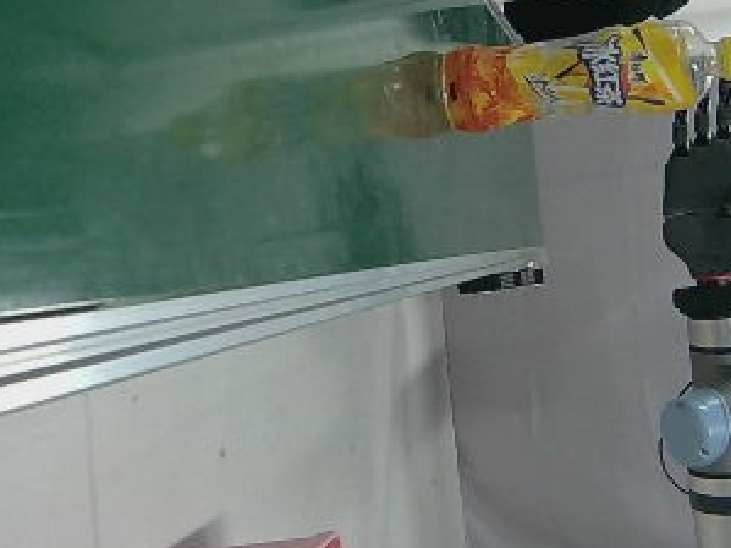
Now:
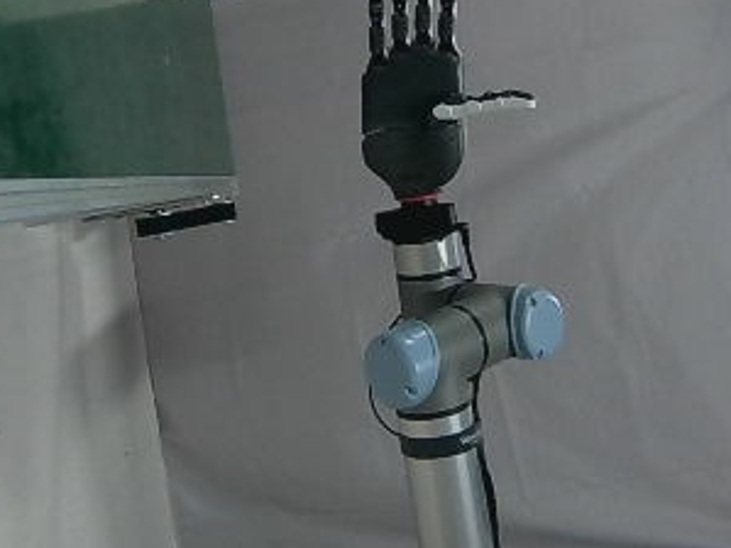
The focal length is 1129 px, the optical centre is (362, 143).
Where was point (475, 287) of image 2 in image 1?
out of view
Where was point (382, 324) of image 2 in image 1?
[674, 389]
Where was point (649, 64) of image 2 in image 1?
out of view
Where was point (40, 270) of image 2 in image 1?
[381, 316]
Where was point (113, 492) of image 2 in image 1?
[425, 514]
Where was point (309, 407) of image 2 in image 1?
[596, 459]
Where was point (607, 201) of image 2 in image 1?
out of view
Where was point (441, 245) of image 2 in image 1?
out of view
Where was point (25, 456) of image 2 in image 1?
[368, 471]
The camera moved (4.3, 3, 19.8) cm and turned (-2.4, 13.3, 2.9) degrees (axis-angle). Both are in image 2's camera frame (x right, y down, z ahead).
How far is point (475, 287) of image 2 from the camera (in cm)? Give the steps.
In image 1: out of view, so can't triangulate
Depth by eye ≈ 118.1 cm
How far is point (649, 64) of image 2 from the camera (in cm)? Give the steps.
In image 1: out of view, so can't triangulate
Depth by eye ≈ 156.2 cm
